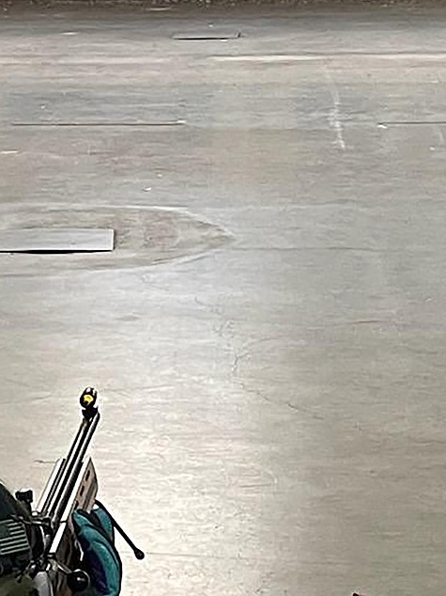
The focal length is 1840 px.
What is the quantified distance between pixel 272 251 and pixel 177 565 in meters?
3.46

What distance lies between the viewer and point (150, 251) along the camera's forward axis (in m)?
7.71

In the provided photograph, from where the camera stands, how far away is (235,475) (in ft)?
16.3

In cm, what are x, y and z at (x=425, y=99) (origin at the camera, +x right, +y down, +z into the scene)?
(123, -121, 1143)

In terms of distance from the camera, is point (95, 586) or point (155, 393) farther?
point (155, 393)

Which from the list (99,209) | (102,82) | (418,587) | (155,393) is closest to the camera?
(418,587)

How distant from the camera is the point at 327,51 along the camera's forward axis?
13.9 m

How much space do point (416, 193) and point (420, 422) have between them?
133 inches

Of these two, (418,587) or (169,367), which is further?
(169,367)

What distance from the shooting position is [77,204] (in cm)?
862

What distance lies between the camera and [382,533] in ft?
14.9

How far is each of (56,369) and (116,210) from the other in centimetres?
263

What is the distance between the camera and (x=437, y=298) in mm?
6882

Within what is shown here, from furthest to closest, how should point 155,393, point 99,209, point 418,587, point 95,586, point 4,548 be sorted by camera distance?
point 99,209, point 155,393, point 418,587, point 95,586, point 4,548

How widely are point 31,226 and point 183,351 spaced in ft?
7.08

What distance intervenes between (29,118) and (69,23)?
18.3 feet

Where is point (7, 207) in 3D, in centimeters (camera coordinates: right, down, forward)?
(-101, -42, 858)

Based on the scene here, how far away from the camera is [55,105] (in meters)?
11.4

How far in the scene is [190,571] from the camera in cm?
429

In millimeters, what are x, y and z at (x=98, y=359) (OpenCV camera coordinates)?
(-413, 203, 6088)

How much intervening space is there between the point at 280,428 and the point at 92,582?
11.5 feet

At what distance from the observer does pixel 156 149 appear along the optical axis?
9931 millimetres

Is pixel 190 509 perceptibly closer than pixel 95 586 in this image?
No
